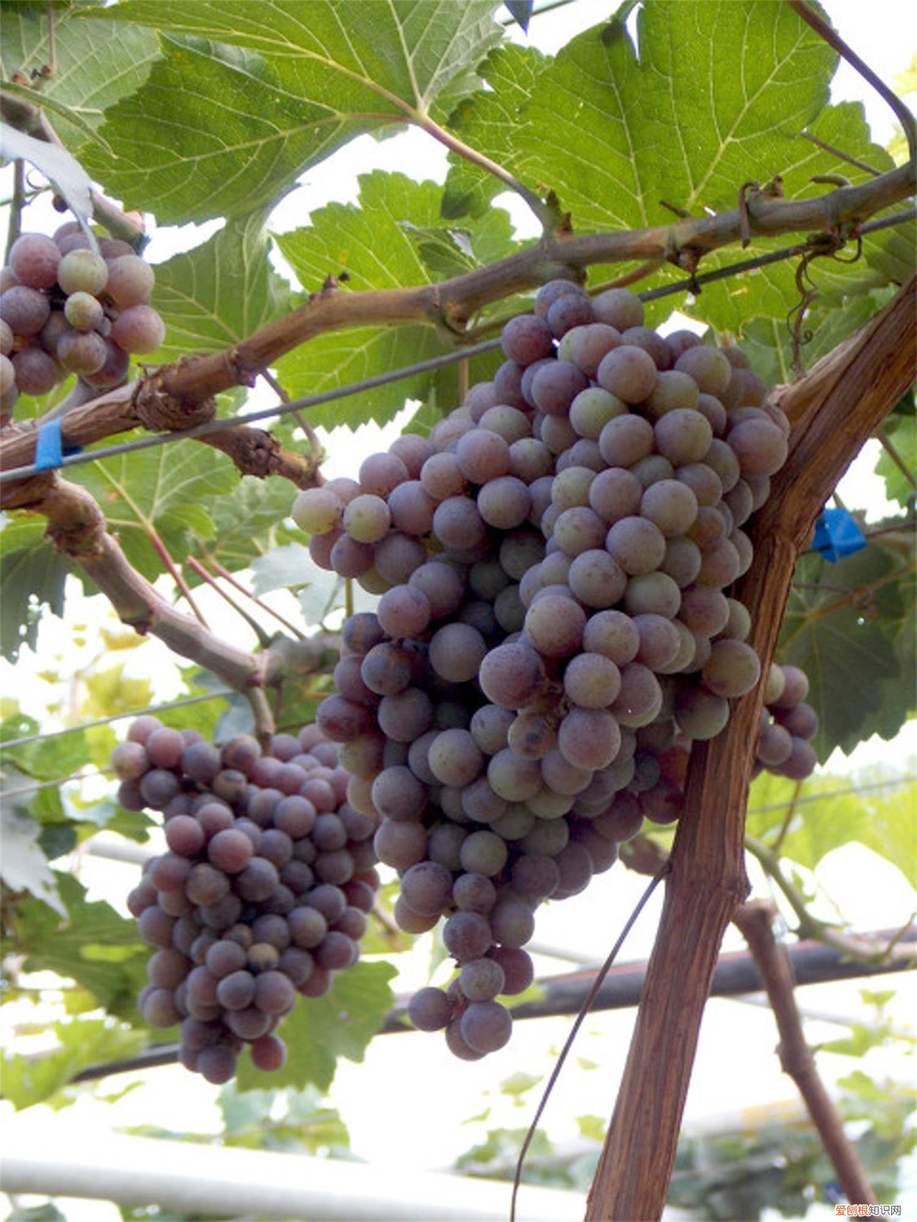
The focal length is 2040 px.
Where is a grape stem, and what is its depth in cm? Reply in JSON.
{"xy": [798, 1048], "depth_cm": 93.8}
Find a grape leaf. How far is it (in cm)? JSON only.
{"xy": [373, 264], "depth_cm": 79.4}
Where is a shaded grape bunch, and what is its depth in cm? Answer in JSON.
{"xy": [543, 623], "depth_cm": 53.6}
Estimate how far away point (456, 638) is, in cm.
57.4
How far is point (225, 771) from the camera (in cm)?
88.0
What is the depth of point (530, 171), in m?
0.681
